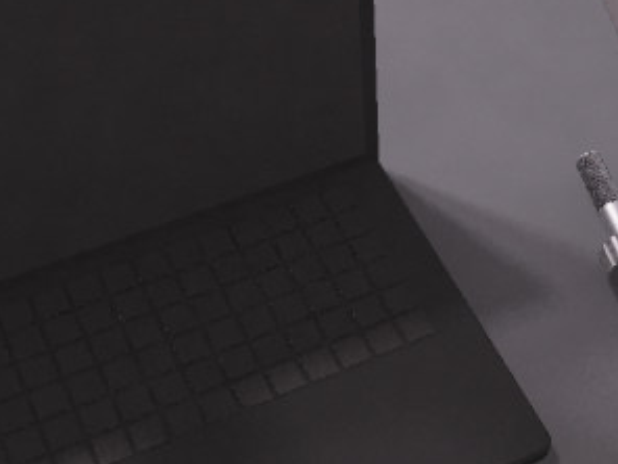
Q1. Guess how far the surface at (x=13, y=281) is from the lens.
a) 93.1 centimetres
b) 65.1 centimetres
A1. b) 65.1 centimetres

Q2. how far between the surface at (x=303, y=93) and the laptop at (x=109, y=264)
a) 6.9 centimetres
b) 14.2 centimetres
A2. b) 14.2 centimetres

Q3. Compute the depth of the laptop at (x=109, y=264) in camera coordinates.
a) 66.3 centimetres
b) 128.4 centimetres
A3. a) 66.3 centimetres

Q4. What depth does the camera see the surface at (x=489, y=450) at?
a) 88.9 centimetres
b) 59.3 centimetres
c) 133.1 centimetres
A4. b) 59.3 centimetres

